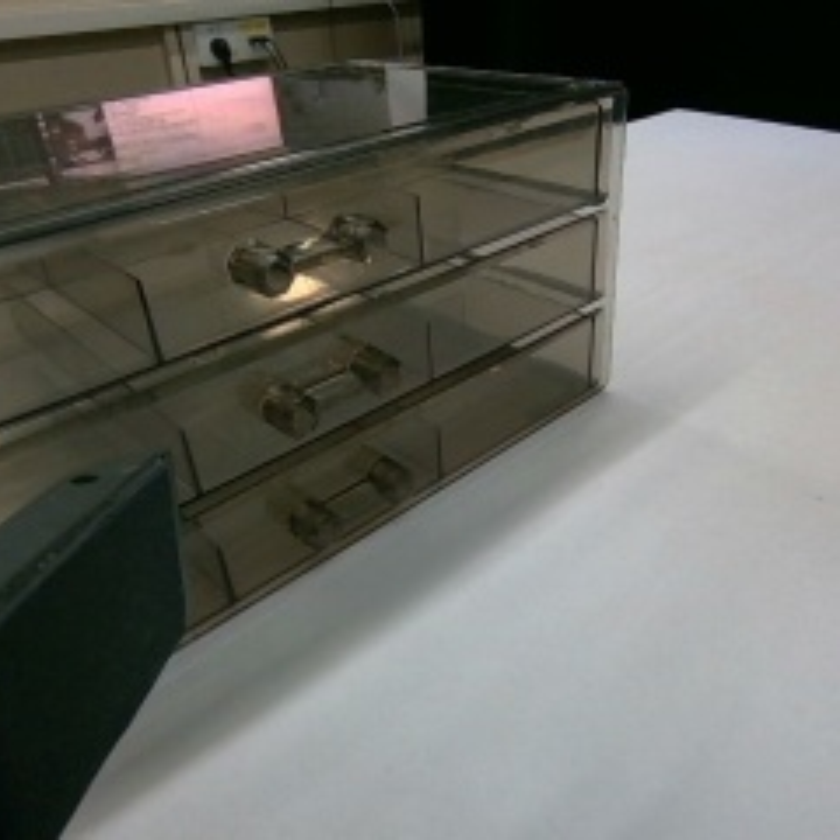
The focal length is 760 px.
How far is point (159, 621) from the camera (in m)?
0.080
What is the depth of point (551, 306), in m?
0.240
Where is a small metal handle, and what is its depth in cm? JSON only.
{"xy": [306, 250], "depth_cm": 16.4}
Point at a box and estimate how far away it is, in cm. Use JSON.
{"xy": [169, 330], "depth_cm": 15.3}
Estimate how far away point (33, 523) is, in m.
0.069
